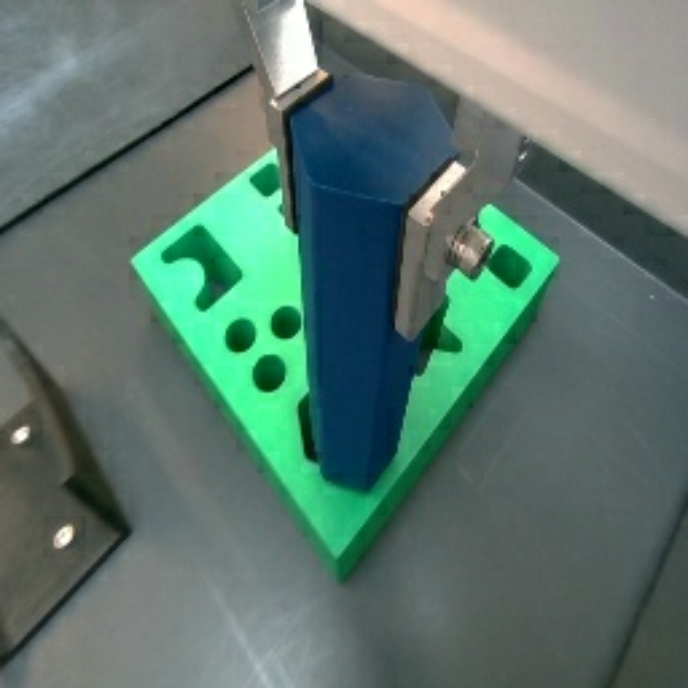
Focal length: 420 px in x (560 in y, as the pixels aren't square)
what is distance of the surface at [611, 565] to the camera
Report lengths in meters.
~0.256 meters
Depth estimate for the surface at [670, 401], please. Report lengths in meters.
~0.305 meters
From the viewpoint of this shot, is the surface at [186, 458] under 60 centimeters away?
yes
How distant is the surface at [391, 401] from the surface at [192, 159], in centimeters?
~35.1 centimeters
